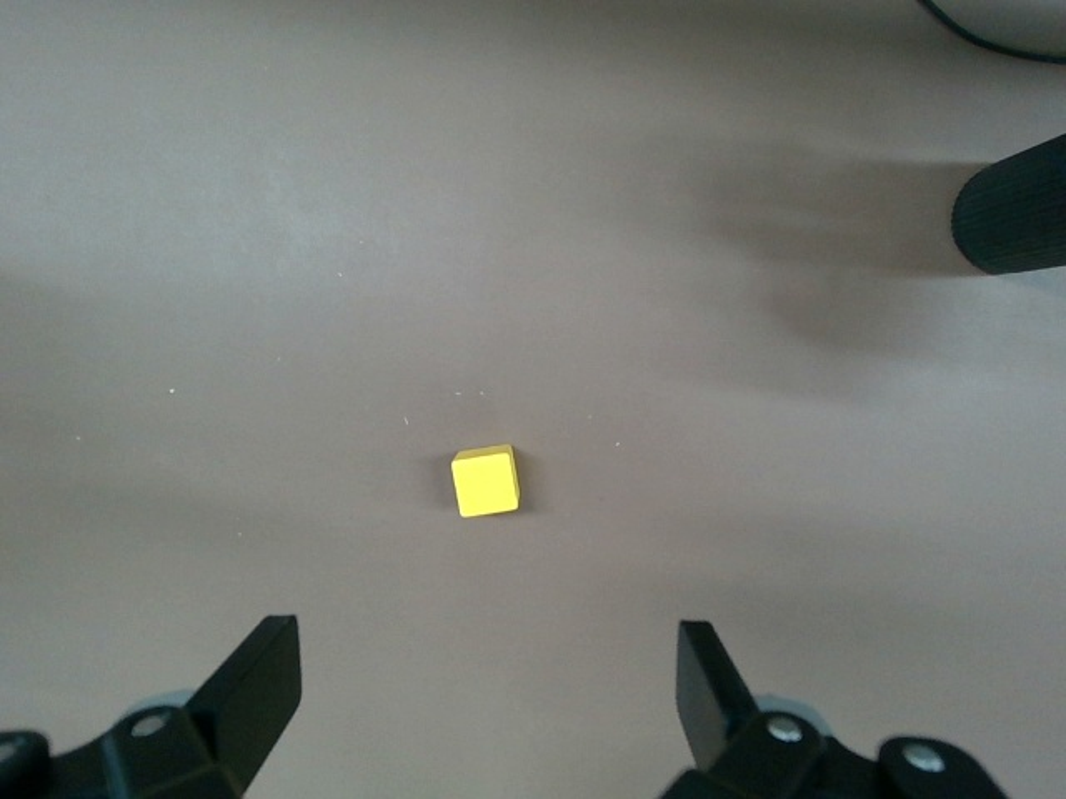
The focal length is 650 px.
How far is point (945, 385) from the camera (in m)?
0.570
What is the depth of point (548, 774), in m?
0.619
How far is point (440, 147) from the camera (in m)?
0.561
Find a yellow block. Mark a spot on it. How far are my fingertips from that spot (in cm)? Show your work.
Where the fingertips would meet: at (494, 636), depth ≈ 16.4 cm
Yellow block: at (483, 473), depth ≈ 54.2 cm
Ahead = object depth - fingertip depth = 54.2 - 16.4 = 37.8 cm
Right of the fingertips ≈ -3.4 cm
Down from the fingertips ≈ 0.0 cm
Straight-line distance = sqrt(ahead^2 + right^2 + down^2) = sqrt(37.8^2 + (-3.4)^2 + 0.0^2) = 38.0 cm
